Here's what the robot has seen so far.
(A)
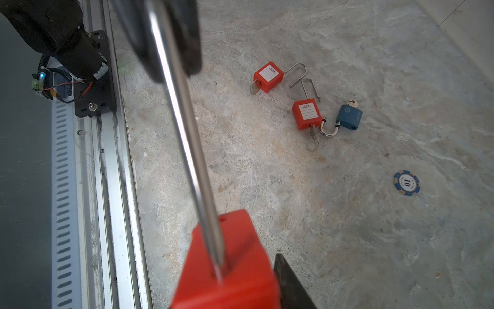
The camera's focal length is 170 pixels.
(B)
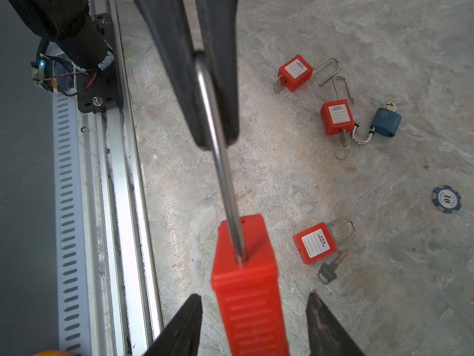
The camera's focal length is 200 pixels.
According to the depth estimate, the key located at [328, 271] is 27 cm from the camera.
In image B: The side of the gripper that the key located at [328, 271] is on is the right.
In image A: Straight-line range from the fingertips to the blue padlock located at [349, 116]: 33 cm.
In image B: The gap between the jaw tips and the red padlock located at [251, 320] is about 4 cm.
